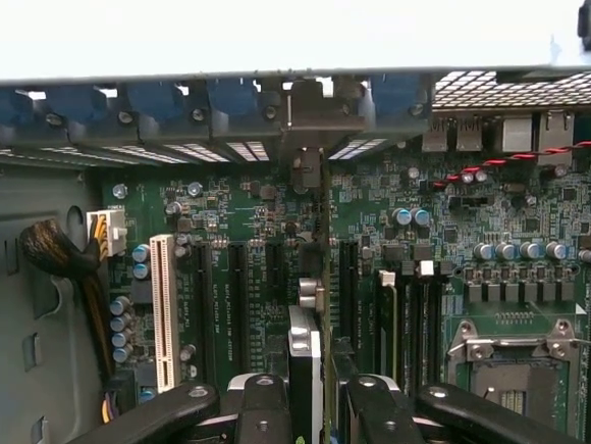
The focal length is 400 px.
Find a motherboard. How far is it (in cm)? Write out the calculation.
Position in the image: (503, 240)
Endpoints: (110, 262), (590, 293)
Span in the image = √((590 − 110)² + (293 − 262)²) = 481 px
Real span ≈ 27.4 cm
Distance = focal length × real span ÷ span in the image = 400 × 27.4 ÷ 481 = 22.8 cm
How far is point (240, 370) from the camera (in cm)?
22.8
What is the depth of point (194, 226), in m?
0.224
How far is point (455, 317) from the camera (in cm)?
22.8
